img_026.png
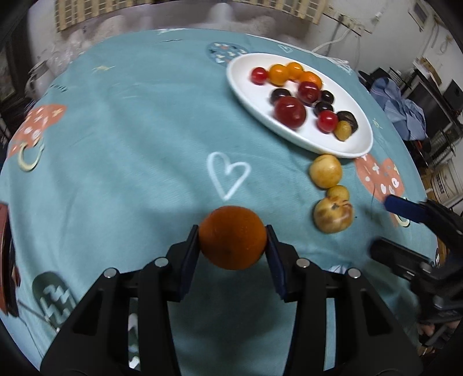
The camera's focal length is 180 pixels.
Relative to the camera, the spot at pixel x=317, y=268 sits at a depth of 71 millimetres.
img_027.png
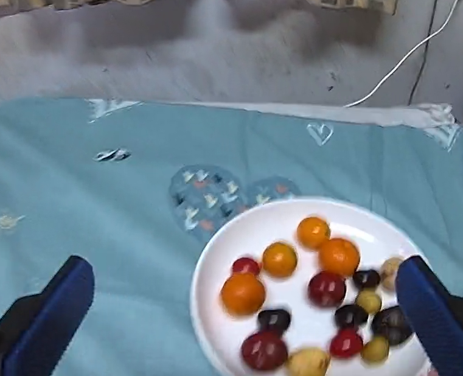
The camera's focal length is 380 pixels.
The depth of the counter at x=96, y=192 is 462 millimetres.
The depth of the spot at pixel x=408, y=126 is 603 millimetres.
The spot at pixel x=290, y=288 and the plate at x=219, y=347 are 107 millimetres apart.
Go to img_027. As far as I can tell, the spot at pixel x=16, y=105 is 598 millimetres from the camera.
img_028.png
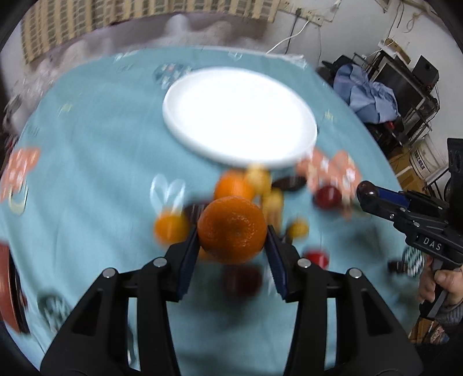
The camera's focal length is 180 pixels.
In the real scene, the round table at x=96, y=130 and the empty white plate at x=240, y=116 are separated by 251 millimetres, point to point.
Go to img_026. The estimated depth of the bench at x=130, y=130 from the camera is 174 millimetres.
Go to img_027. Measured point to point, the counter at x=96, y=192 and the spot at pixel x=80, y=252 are 94 millimetres apart.
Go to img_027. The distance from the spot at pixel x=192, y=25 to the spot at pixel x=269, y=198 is 705 millimetres.
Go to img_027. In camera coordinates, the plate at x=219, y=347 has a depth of 316 millimetres.
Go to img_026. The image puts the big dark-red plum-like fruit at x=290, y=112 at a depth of 182 millimetres.
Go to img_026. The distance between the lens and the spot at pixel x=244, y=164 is 181 millimetres.
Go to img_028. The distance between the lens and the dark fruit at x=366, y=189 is 153 millimetres.
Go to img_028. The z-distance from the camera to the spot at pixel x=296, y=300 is 61 millimetres.
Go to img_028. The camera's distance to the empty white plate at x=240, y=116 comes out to 288 millimetres.
